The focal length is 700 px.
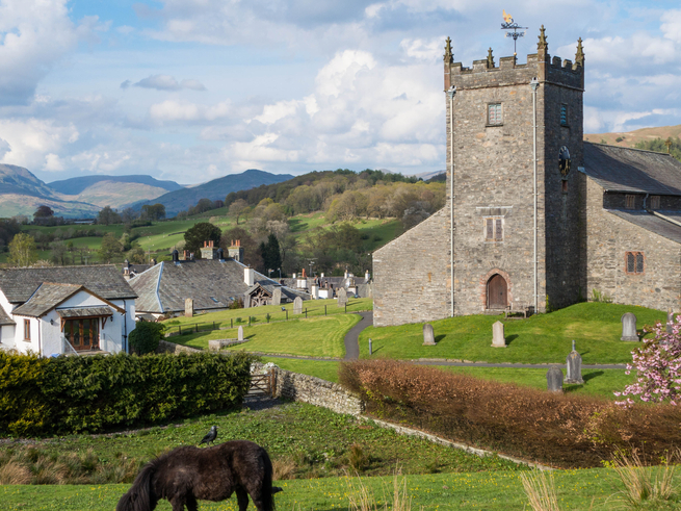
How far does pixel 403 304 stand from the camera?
4418 centimetres

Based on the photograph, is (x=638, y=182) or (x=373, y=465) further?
(x=638, y=182)

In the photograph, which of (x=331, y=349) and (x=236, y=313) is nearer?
(x=331, y=349)

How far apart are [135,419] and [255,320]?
28403 mm

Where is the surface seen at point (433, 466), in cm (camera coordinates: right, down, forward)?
(257, 590, 1971)

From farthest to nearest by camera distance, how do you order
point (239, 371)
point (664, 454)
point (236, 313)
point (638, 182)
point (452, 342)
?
point (236, 313)
point (638, 182)
point (452, 342)
point (239, 371)
point (664, 454)

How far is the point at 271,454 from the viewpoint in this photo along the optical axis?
70.5 ft

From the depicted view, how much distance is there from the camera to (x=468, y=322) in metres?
40.4

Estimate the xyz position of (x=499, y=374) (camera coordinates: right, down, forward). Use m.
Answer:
(6.71, 5.04, 30.23)

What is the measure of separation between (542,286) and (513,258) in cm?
225

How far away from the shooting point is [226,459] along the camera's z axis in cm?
991

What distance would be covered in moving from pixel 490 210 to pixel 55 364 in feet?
86.3

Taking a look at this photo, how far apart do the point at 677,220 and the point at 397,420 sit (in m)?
30.5

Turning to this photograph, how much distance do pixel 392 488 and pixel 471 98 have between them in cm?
3229

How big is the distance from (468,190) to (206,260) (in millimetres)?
39435

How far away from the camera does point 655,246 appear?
40009 millimetres

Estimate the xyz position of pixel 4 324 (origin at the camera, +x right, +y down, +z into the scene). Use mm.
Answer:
(-21994, 4495, 44632)

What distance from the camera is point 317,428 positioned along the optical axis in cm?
2603

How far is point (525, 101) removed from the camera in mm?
41342

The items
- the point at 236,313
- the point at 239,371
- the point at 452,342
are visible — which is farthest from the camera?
the point at 236,313

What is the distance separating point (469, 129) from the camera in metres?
42.4

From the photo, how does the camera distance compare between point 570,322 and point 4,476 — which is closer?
point 4,476

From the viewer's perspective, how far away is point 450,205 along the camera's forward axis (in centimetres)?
4295
